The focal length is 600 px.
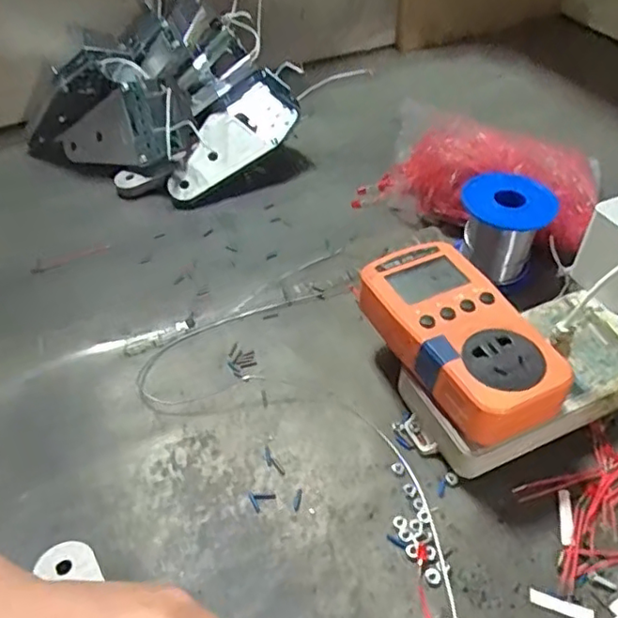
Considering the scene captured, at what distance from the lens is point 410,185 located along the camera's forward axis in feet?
1.67

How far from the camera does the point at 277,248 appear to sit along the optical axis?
0.48m

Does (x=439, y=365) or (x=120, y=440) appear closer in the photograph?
(x=439, y=365)

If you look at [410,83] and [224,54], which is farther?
[410,83]

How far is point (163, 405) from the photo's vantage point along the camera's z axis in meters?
0.37

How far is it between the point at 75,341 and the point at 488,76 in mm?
512

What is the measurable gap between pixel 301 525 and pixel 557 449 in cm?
15.4

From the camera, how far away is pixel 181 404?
1.221 ft

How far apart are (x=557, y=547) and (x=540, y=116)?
0.45 meters

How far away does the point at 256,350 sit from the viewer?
0.41 m

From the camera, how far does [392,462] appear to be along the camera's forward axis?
344mm

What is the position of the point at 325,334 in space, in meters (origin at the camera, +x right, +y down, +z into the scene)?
(0.011, 0.018, 0.415)

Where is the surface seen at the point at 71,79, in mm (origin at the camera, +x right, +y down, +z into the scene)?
(-201, -195, 509)

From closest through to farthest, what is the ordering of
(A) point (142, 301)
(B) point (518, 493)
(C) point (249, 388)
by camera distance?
(B) point (518, 493), (C) point (249, 388), (A) point (142, 301)

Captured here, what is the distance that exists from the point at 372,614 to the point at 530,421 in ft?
0.41

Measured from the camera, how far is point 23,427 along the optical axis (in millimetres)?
362

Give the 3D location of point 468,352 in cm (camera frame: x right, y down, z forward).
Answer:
(8.4, 2.3, 31.6)

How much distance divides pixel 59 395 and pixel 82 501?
78 mm

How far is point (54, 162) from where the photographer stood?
1.994ft

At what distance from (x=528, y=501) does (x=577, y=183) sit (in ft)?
0.85

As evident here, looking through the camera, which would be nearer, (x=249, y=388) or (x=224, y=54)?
(x=249, y=388)

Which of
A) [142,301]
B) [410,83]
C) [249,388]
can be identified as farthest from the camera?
[410,83]

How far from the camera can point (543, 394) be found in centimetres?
29.6
